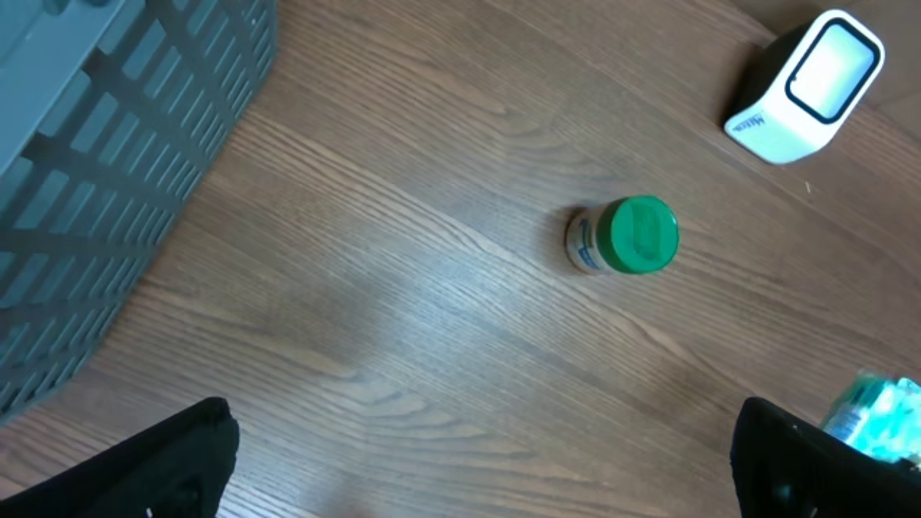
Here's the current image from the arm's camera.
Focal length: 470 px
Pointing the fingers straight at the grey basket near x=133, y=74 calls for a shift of 0.135 m left and 0.057 m up.
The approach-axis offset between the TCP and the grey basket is 0.134 m.
